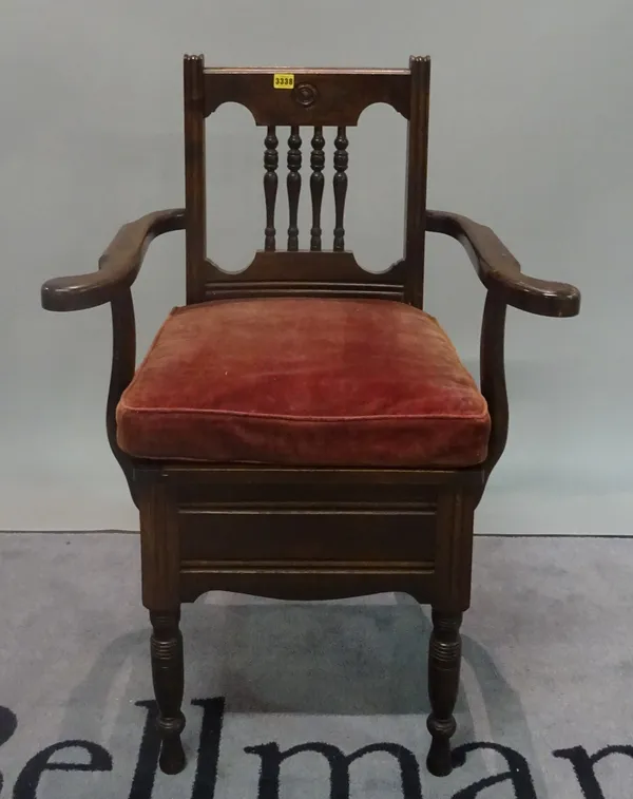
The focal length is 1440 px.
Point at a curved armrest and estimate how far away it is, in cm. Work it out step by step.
Location: (505, 268)
Edge pixels: (427, 211), (574, 316)
Size in pixels = √((574 − 427)² + (316 − 211)²) = 181 px
Real size ≈ 24.0 cm
Depth = focal length × real size / size in pixels = 1440 × 24.0 / 181 = 190.9 cm
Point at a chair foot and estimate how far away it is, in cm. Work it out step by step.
Location: (443, 689)
Edge pixels: (439, 776), (445, 613)
Size in pixels = √((445 − 439)² + (776 − 613)²) = 163 px
Real size ≈ 22.4 cm
Depth = focal length × real size / size in pixels = 1440 × 22.4 / 163 = 197.9 cm
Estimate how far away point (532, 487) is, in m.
2.826
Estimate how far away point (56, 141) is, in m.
2.664
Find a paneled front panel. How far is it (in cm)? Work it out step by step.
Location: (307, 537)
Edge pixels: (180, 535), (434, 539)
Size in pixels = √((434 − 180)² + (539 − 535)²) = 254 px
Real size ≈ 33.7 cm
Depth = focal length × real size / size in pixels = 1440 × 33.7 / 254 = 191.1 cm
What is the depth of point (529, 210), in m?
2.721
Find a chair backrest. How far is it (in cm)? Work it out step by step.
Location: (300, 113)
Edge pixels: (304, 292), (306, 69)
Size in pixels = √((306 − 304)² + (292 − 69)²) = 223 px
Real size ≈ 35.0 cm
Depth = focal length × real size / size in pixels = 1440 × 35.0 / 223 = 226.0 cm
